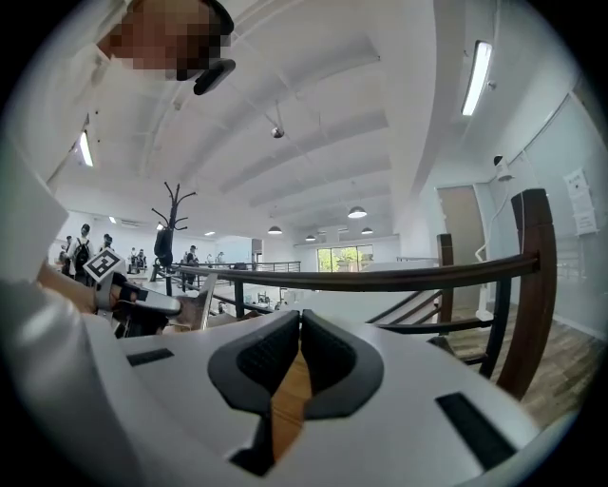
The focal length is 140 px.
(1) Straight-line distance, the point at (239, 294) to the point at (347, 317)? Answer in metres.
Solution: ~1.59 meters
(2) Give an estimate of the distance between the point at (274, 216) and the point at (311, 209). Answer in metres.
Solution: ~1.65 meters
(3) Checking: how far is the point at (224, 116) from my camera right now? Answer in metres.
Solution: ~1.98 meters
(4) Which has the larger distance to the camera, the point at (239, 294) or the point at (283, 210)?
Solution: the point at (283, 210)
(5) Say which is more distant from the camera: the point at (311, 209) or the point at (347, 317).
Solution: the point at (311, 209)
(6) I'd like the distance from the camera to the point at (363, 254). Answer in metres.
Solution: ~6.03 meters
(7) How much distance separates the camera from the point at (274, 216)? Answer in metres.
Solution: ~6.15 meters
